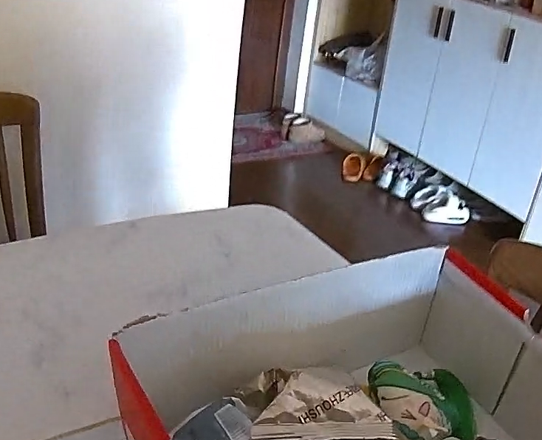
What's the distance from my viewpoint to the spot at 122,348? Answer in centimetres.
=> Depth: 31.8 centimetres.
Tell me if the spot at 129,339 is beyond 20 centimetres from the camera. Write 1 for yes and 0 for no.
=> 1
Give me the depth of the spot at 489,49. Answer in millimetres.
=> That's 2057 millimetres.
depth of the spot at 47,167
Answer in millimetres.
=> The camera is 1247 millimetres from the spot at 47,167.
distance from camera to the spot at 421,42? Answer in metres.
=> About 2.374 metres from the camera.
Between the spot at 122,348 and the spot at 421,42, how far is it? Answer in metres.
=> It's about 2.366 metres.
